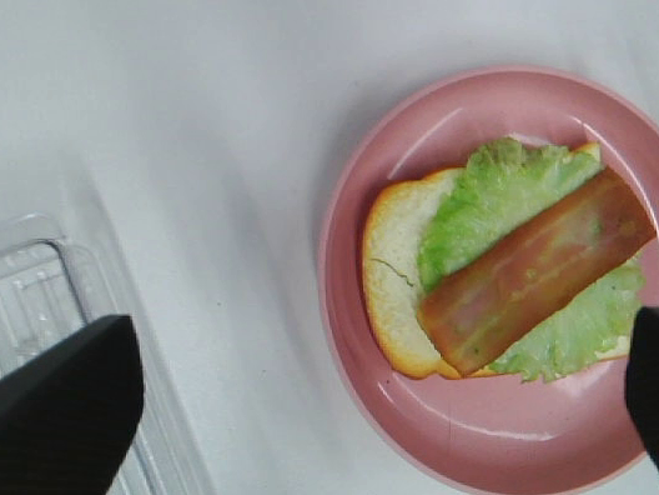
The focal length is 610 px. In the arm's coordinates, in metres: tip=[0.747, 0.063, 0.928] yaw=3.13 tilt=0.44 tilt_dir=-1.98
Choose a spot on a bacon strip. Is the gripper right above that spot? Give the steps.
Bacon strip: at (491, 301)
Going straight down, the gripper lands at: (306, 270)
Error right in the image ≈ 0.085 m
Error up in the image ≈ -0.012 m
Image right, in the arm's axes = (cos(yaw), sin(yaw)) = (cos(3.13), sin(3.13)) = (-1.000, 0.012)
Image up, in the arm's axes = (-sin(yaw), cos(yaw)) = (-0.012, -1.000)
Move = error right × image right + error up × image up = 0.085 × (-1.000, 0.012) + (-0.012) × (-0.012, -1.000) = (-0.085, 0.013) m
Goal = tip + move = (0.747, 0.063) + (-0.085, 0.013) = (0.662, 0.076) m
Length of the move = √((-0.085)² + 0.013²) = 0.086 m
Lined up (within 0.02 m)? 0.086 ≥ 0.02, so no
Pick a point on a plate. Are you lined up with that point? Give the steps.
Plate: at (499, 438)
Going straight down, the gripper lands at: (306, 270)
Error right in the image ≈ 0.100 m
Error up in the image ≈ -0.084 m
Image right, in the arm's axes = (cos(yaw), sin(yaw)) = (cos(3.13), sin(3.13)) = (-1.000, 0.012)
Image up, in the arm's axes = (-sin(yaw), cos(yaw)) = (-0.012, -1.000)
Move = error right × image right + error up × image up = 0.100 × (-1.000, 0.012) + (-0.084) × (-0.012, -1.000) = (-0.099, 0.085) m
Goal = tip + move = (0.747, 0.063) + (-0.099, 0.085) = (0.648, 0.148) m
Length of the move = √((-0.099)² + 0.085²) = 0.130 m
Lined up (within 0.02 m)? 0.130 ≥ 0.02, so no
